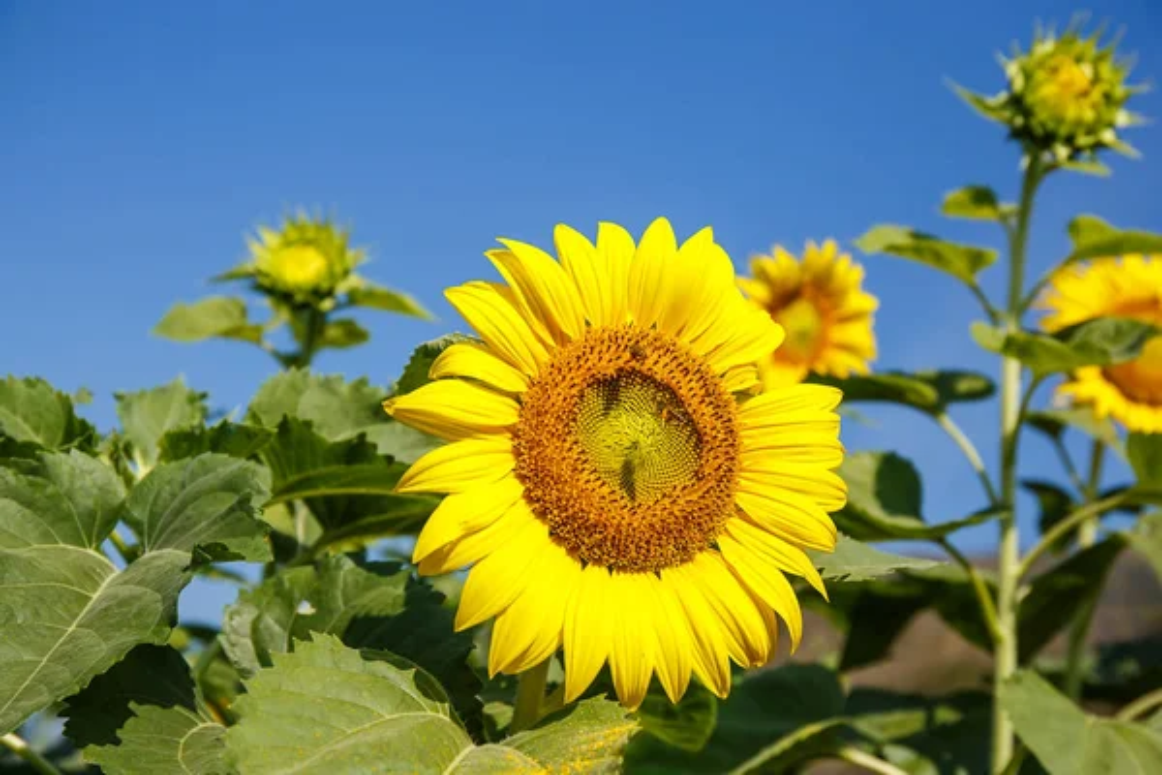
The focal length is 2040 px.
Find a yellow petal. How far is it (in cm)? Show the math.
Pixel: (587, 630)
Edges: (576, 698), (597, 566)
Apparent size = √((597 - 576)² + (698 - 566)²) = 134 px
Real size ≈ 5.1 cm
Distance = focal length · real size / apparent size = 2040 · 5.1 / 134 = 77.6 cm
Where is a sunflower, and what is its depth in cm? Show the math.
Pixel: (622, 464)
Edges: (556, 231), (680, 696)
Apparent size = √((680 - 556)² + (696 - 231)²) = 481 px
Real size ≈ 18.9 cm
Distance = focal length · real size / apparent size = 2040 · 18.9 / 481 = 80.2 cm
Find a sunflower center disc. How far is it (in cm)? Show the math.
Pixel: (628, 450)
Edges: (599, 330), (657, 570)
Apparent size = √((657 - 599)² + (570 - 330)²) = 247 px
Real size ≈ 9.9 cm
Distance = focal length · real size / apparent size = 2040 · 9.9 / 247 = 81.8 cm
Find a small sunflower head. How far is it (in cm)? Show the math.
Pixel: (1064, 97)
Edges: (961, 92), (1141, 90)
Apparent size = √((1141 - 961)² + (92 - 90)²) = 180 px
Real size ≈ 12.2 cm
Distance = focal length · real size / apparent size = 2040 · 12.2 / 180 = 138.3 cm
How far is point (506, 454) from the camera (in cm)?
79.2
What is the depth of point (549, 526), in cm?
79.3
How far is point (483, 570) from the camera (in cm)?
77.1
